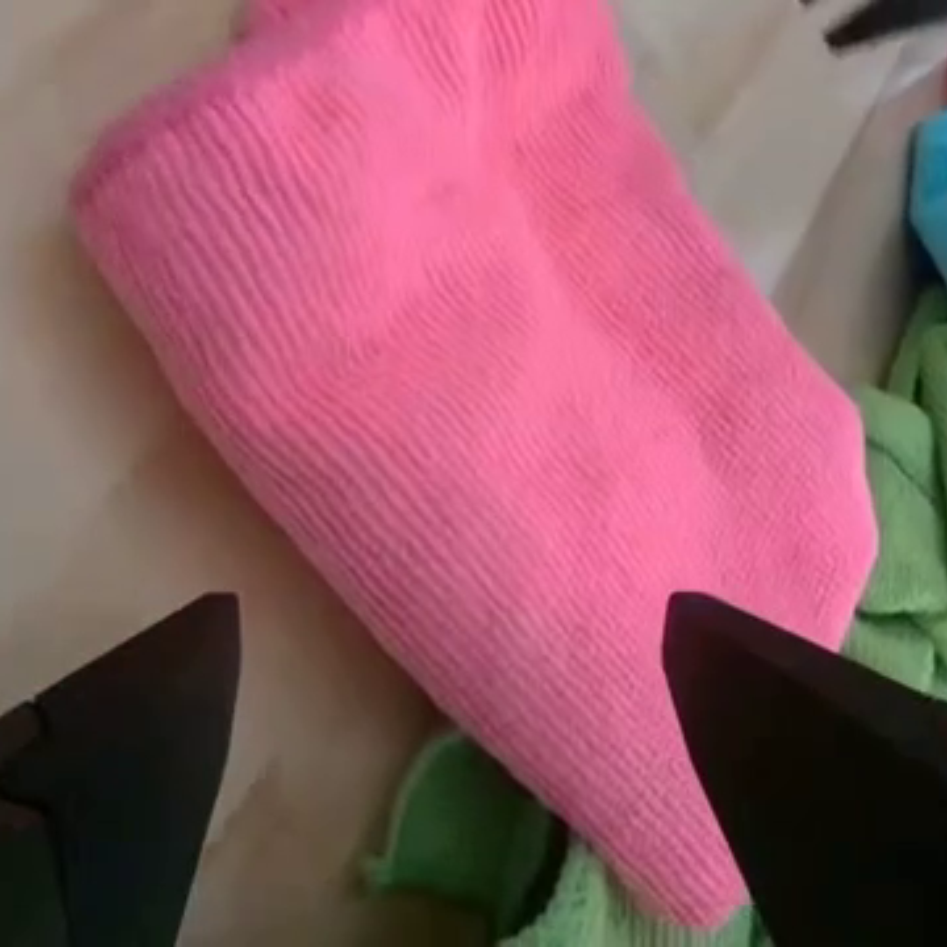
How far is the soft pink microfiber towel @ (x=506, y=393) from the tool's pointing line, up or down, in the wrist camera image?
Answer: 2.4 centimeters up
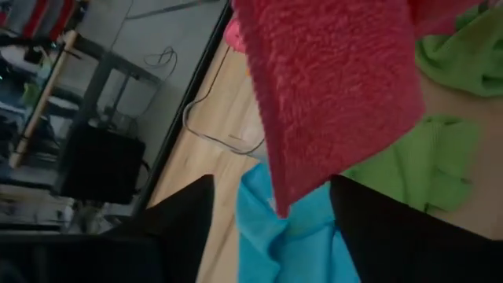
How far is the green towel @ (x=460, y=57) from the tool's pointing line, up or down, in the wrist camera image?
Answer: 5.1 centimeters up
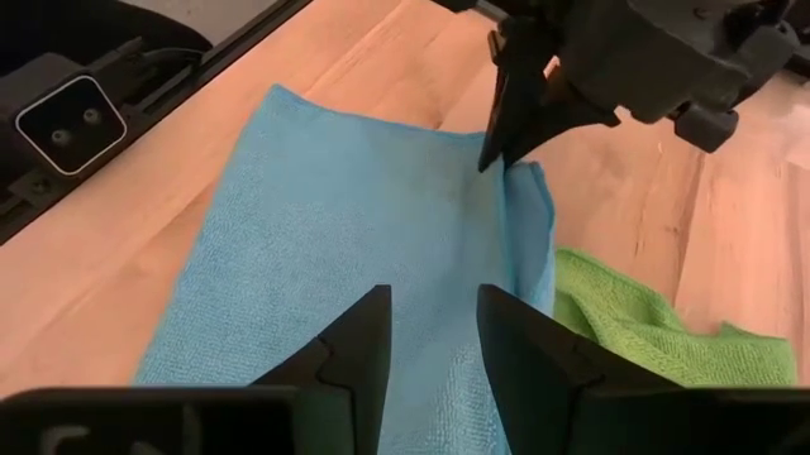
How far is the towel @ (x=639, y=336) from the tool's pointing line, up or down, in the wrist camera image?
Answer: 6.9 centimeters down
